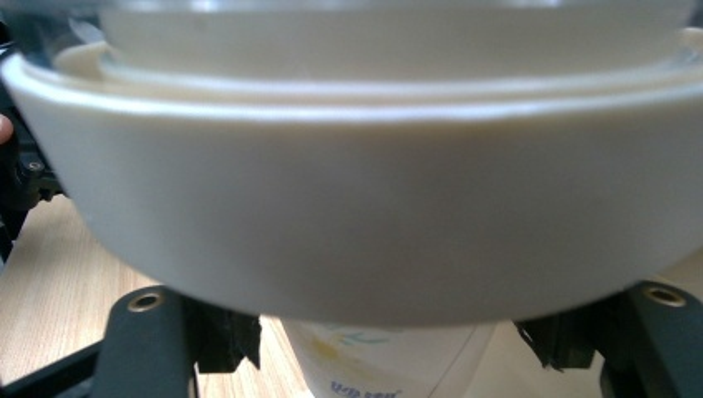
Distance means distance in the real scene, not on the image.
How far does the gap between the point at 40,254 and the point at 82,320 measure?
4.25 inches

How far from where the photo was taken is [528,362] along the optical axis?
21.1 centimetres

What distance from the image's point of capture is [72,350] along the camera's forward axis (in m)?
0.222

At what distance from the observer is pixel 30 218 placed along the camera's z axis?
353 millimetres

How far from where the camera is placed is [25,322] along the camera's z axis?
0.795ft

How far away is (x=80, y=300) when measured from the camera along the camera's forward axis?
0.847 ft

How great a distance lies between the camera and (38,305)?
25.5 centimetres

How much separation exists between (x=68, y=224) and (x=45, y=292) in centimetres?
9.9

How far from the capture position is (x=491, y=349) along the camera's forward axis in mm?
220

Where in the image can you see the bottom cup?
[390,365]

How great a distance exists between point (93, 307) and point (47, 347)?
33mm

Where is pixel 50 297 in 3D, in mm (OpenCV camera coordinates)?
(-219, 72, 261)

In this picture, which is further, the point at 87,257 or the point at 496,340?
the point at 87,257

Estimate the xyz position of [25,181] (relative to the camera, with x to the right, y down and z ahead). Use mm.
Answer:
(-211, -11, 232)

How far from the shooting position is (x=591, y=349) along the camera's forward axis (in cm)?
7.5

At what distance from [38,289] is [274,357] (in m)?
0.197

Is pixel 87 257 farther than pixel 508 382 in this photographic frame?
Yes

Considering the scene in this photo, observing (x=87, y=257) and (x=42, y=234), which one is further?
(x=42, y=234)
